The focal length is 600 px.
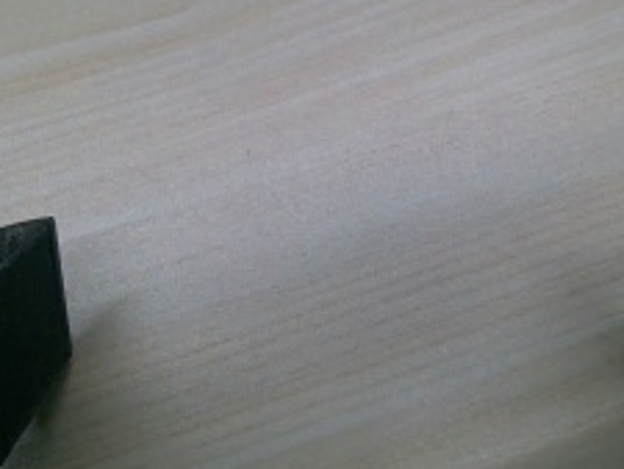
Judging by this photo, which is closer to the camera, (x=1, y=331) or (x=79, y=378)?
(x=1, y=331)

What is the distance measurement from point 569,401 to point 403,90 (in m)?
0.065

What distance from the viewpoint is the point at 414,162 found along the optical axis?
115mm

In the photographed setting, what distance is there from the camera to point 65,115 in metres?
0.119

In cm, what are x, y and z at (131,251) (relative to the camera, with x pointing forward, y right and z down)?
(10.8, -3.3, 0.3)

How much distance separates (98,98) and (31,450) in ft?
0.220

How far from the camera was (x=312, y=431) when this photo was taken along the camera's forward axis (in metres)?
0.096

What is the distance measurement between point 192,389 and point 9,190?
53 mm

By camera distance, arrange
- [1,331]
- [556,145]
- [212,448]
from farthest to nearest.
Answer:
[556,145] > [212,448] > [1,331]

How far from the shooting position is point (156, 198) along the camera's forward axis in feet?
0.368

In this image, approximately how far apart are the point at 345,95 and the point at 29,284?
71 millimetres

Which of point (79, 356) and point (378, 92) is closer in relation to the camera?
point (79, 356)

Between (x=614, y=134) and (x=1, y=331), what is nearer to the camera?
(x=1, y=331)

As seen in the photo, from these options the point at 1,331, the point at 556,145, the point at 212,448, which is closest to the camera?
the point at 1,331

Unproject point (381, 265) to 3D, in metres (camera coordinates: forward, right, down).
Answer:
(0.107, 0.012, 0.005)

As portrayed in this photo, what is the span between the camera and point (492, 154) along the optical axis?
0.380ft

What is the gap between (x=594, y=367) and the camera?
0.100 meters

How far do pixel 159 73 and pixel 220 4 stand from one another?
22 mm

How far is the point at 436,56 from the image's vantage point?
12.5cm

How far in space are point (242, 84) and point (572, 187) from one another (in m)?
0.067

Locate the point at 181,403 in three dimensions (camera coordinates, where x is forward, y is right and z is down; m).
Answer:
(0.098, -0.021, 0.027)

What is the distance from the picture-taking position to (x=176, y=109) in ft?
0.393

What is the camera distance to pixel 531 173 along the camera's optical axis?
0.374 ft
